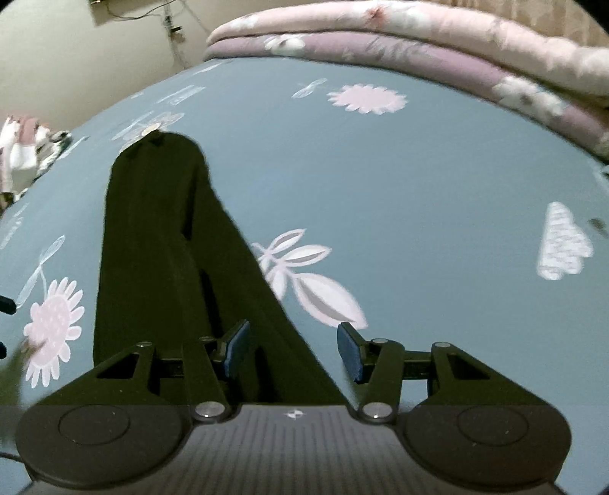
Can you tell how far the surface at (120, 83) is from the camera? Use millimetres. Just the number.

1222

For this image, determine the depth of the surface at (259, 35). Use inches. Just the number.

33.1

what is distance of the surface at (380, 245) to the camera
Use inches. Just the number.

9.4

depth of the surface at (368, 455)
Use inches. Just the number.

1.6

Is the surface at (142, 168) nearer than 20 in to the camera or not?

yep

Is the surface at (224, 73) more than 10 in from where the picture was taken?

yep

